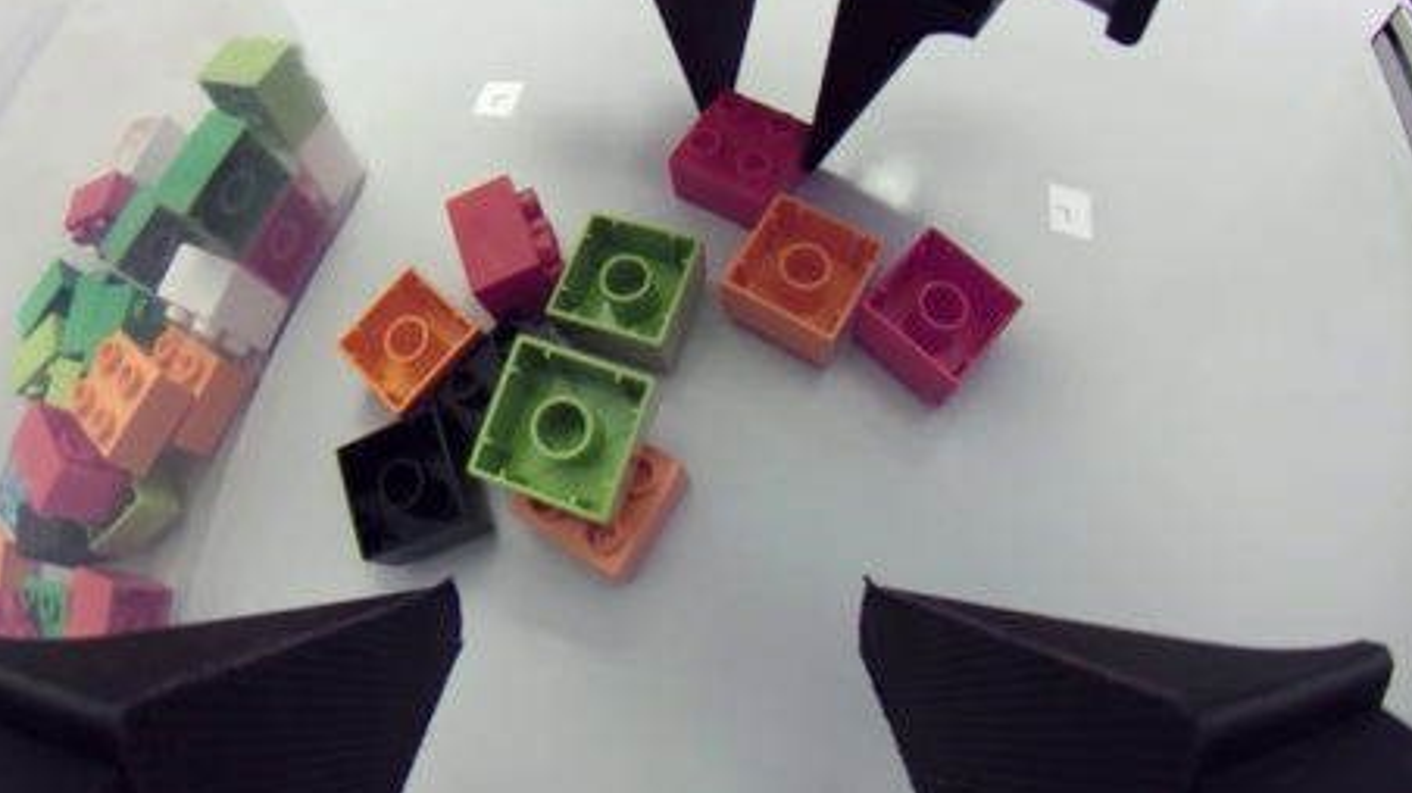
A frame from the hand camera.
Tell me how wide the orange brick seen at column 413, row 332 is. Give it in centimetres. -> 3.1
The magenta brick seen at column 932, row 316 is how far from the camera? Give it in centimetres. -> 17.6
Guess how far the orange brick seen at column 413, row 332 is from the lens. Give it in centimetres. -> 18.6
